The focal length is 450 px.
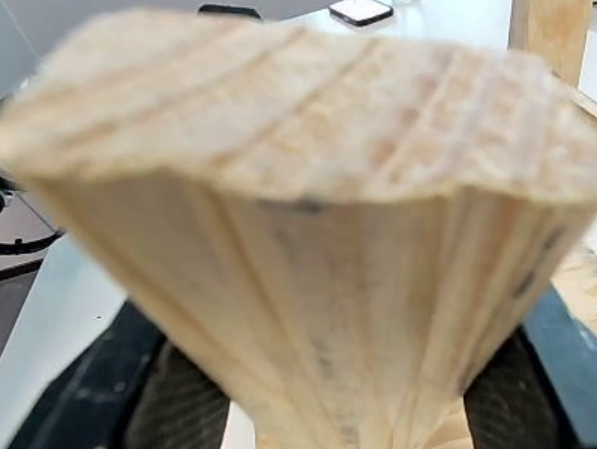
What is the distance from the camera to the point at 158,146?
4.5 centimetres

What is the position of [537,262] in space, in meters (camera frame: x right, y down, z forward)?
(0.028, 0.004, 0.051)

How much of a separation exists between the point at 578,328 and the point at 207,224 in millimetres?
53

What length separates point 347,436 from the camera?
0.271 feet

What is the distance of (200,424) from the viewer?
0.230 ft

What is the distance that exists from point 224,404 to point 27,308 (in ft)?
1.467

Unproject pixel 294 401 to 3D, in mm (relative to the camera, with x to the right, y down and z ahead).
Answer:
(-1, 28, 73)

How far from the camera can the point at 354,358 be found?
0.198 ft

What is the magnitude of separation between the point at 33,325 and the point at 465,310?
0.463m

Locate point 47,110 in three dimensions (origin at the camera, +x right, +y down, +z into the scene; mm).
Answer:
(-24, -11, 47)

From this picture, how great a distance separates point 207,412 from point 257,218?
42 millimetres

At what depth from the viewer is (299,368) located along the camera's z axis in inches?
2.50

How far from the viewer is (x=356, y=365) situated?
0.062m

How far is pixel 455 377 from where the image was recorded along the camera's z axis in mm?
67

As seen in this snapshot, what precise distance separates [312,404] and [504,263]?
1.54 inches

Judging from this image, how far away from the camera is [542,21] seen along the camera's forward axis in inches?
8.61

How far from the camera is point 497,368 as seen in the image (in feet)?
0.212

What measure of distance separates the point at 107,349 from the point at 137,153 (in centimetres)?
3.3
